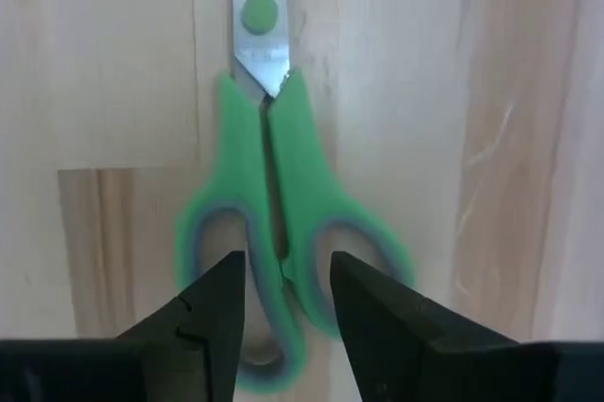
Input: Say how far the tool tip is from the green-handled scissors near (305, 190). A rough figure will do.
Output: 1 inch
